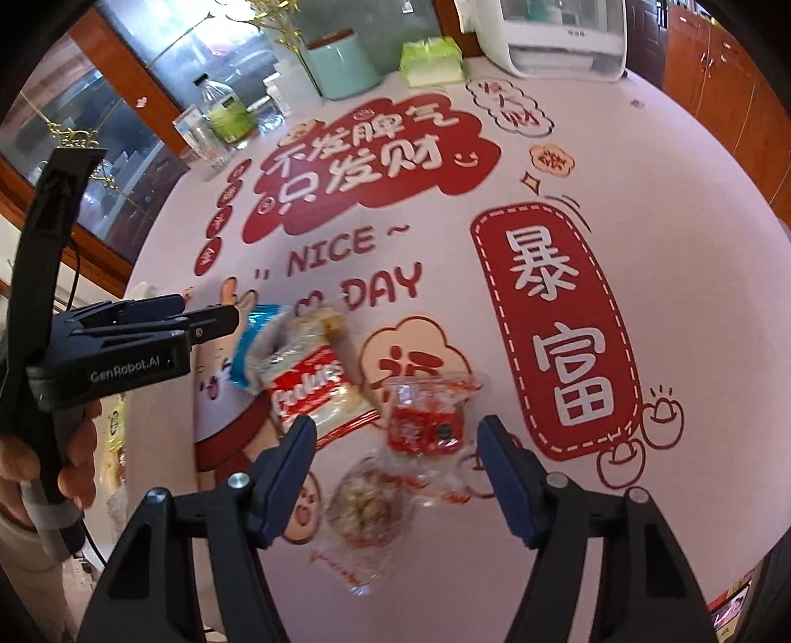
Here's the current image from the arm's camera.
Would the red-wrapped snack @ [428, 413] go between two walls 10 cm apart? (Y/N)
Y
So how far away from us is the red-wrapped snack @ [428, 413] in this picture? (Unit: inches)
6.3 in
